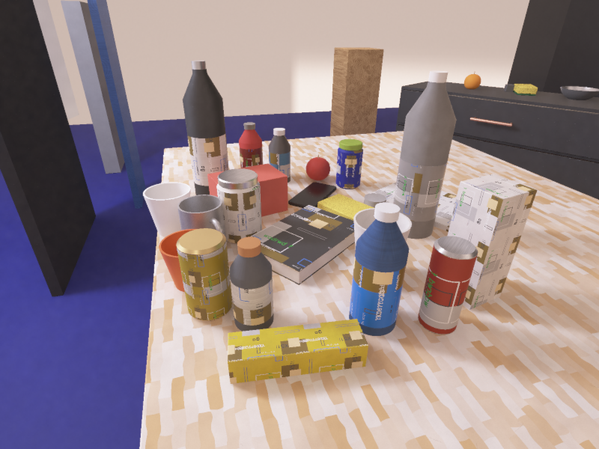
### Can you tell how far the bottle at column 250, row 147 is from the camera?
96.3 cm

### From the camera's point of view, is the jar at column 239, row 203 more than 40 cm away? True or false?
true

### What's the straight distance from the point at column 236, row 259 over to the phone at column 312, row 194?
46.1 cm

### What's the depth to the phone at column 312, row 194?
90.6 cm

